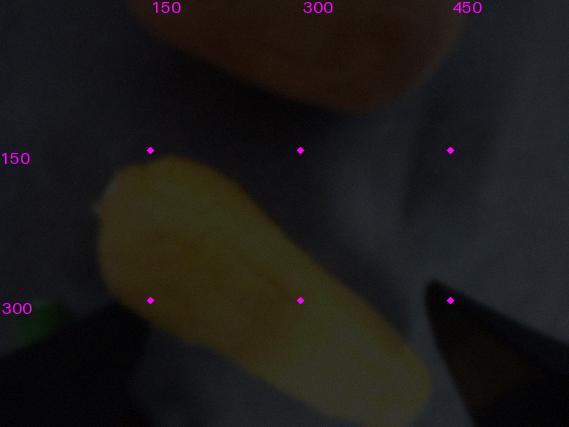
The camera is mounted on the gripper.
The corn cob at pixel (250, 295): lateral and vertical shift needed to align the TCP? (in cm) 1.1 cm left and 1.2 cm up
